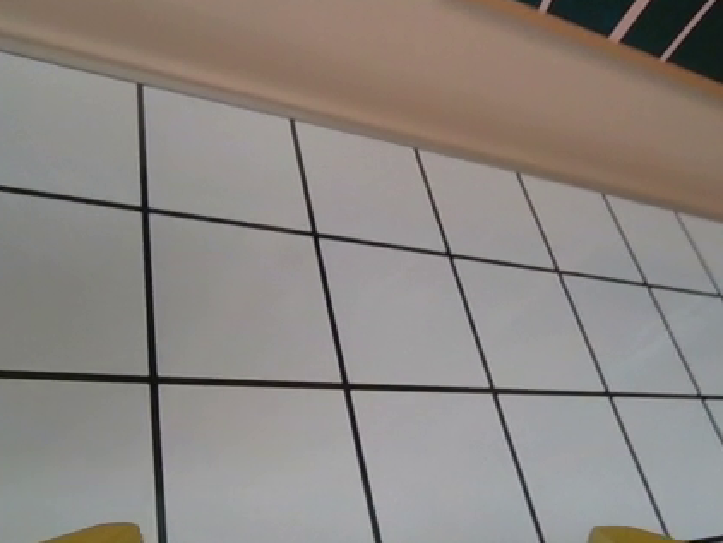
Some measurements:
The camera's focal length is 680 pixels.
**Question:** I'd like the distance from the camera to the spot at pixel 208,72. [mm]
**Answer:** The camera sees the spot at pixel 208,72 at a depth of 453 millimeters.

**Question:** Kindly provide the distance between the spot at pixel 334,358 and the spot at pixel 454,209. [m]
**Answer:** The estimated distance from the spot at pixel 454,209 to the spot at pixel 334,358 is 0.176 meters.

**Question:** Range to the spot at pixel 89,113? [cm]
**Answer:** The camera sees the spot at pixel 89,113 at a depth of 38.2 centimeters.

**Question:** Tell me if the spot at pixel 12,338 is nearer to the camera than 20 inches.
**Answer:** yep

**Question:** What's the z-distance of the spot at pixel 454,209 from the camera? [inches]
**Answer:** In this image, the depth of the spot at pixel 454,209 is roughly 19.2 inches.

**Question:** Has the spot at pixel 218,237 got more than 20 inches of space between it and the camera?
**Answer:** nope

